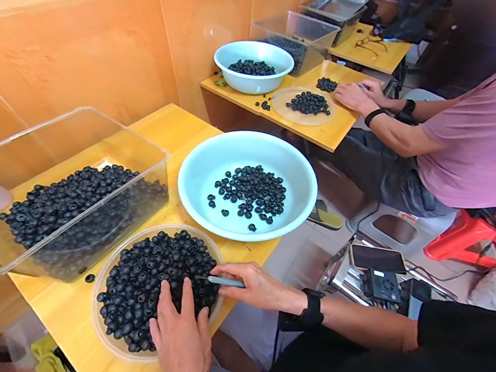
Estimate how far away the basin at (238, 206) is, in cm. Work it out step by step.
Opposite edges: (177, 186), (318, 186)
True span ≈ 34.2 cm
Span in the image = 318 - 177 = 141 px
Focal length ≈ 220 px
Depth = focal length * true span / span in the image = 220 * 34.2 / 141 = 53.4 cm
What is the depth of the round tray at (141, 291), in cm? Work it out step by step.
Opposite edges: (153, 227), (153, 359)
True span ≈ 24.7 cm
Span in the image = 359 - 227 = 132 px
Depth = focal length * true span / span in the image = 220 * 24.7 / 132 = 41.2 cm
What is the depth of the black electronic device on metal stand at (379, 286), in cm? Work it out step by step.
Opposite edges: (362, 289), (399, 289)
True span ≈ 10.7 cm
Span in the image = 399 - 362 = 37 px
Depth = focal length * true span / span in the image = 220 * 10.7 / 37 = 63.6 cm
